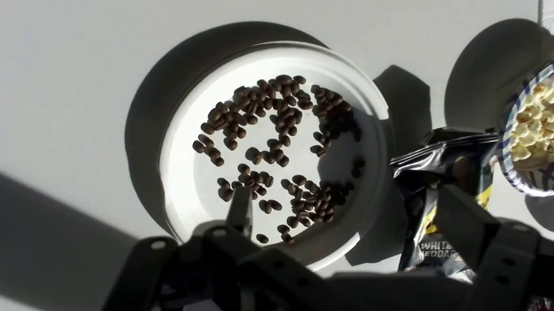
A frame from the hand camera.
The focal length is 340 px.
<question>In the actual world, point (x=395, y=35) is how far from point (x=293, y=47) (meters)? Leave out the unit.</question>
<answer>0.105</answer>
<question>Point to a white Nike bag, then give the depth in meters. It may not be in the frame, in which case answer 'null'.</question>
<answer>null</answer>
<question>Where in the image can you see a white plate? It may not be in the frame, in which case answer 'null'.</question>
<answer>(x=178, y=173)</answer>
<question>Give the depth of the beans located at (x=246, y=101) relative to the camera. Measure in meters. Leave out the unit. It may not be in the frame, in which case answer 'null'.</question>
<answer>0.298</answer>
